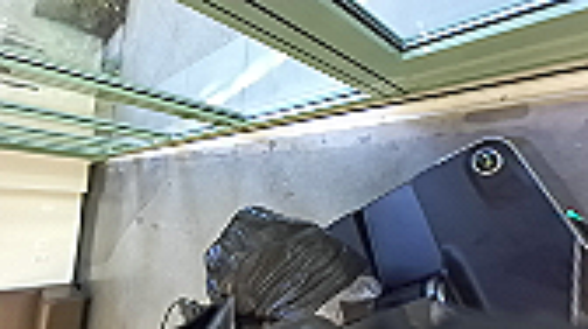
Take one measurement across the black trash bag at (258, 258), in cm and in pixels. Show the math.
Physical span ≈ 25.8 cm
Opposite edges: (220, 232), (321, 302)
Apparent span = √((321 − 220)² + (302 − 232)²) = 123 px
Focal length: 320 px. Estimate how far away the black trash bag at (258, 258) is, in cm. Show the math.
Depth = focal length × physical span / apparent span = 320 × 25.8 / 123 = 67.1 cm
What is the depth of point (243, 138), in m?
1.788
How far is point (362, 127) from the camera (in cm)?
121.6
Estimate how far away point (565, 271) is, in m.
0.556
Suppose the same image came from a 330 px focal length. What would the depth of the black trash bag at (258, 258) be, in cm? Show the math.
Depth = focal length × physical span / apparent span = 330 × 25.8 / 123 = 69.2 cm
